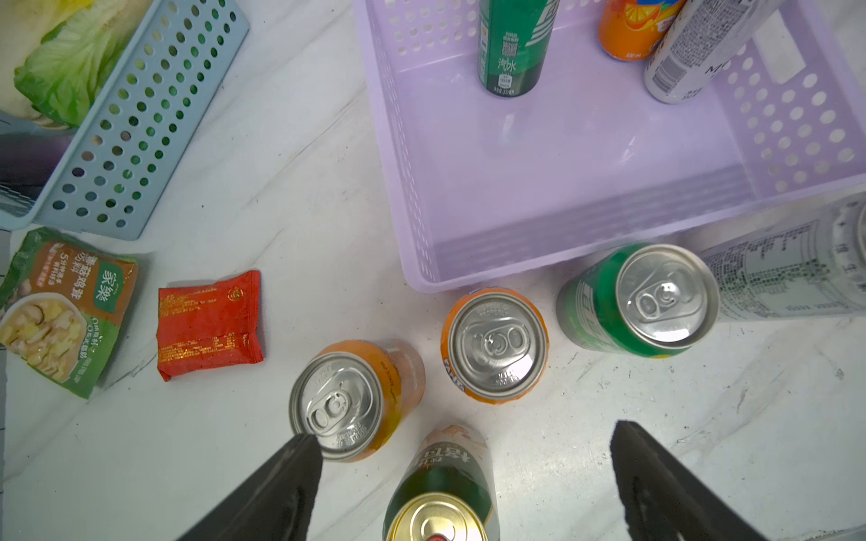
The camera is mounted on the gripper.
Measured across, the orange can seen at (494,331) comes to 0.059 m.
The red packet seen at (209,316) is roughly 0.091 m across.
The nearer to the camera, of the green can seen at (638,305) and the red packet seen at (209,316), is the green can.
